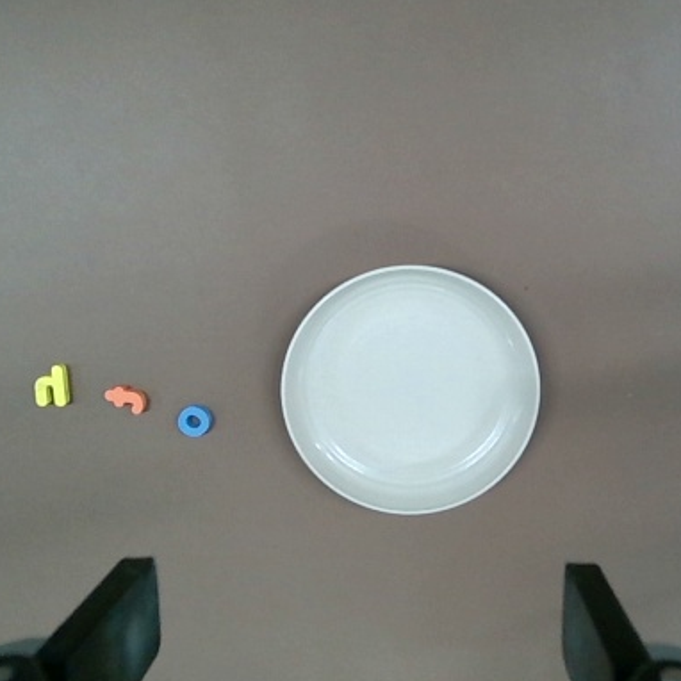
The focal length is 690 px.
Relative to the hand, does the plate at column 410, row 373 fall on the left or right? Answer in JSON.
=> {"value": "right"}
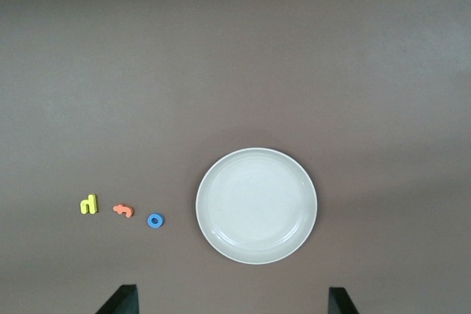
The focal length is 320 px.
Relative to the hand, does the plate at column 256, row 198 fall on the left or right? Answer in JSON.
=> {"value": "right"}
